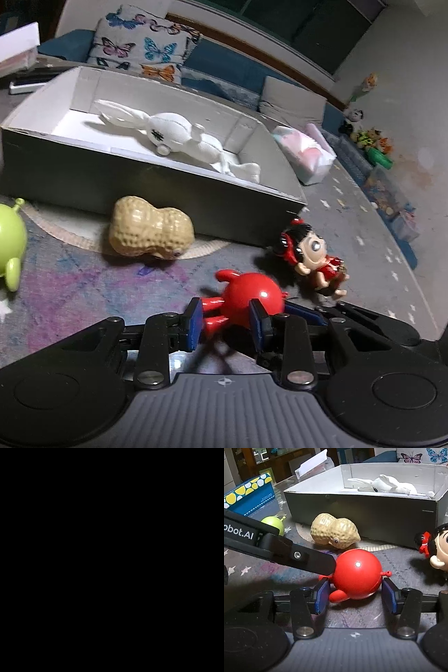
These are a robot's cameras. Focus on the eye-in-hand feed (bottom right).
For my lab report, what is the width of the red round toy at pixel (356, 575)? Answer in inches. It measures about 2.1 inches.
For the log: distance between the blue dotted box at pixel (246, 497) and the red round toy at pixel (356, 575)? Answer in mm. Around 489 millimetres.
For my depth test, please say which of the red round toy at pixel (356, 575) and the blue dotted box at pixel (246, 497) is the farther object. The blue dotted box is the more distant one.
